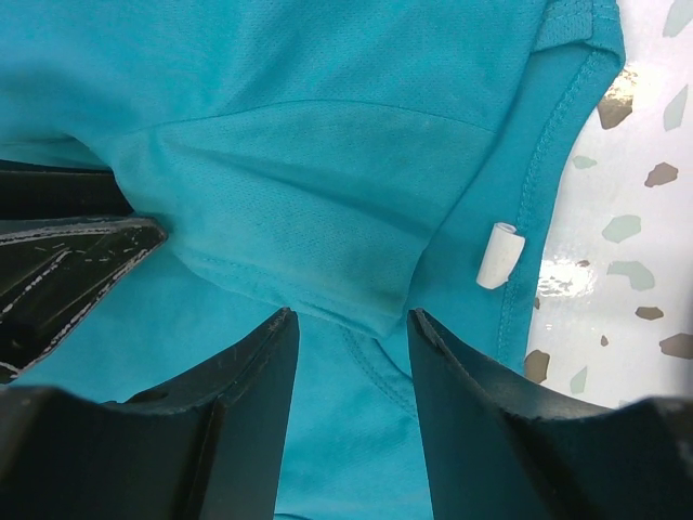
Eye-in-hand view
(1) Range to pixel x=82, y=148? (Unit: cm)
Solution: I'd say 20.9 cm.
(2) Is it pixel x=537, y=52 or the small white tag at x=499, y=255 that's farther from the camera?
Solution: The farther one is the small white tag at x=499, y=255.
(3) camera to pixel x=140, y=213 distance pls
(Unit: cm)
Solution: Roughly 20.4 cm.
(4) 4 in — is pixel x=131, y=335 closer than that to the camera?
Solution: No.
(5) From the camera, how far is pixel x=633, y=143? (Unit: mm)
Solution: Maybe 160 mm.
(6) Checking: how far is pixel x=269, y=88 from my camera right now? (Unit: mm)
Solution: 176 mm.
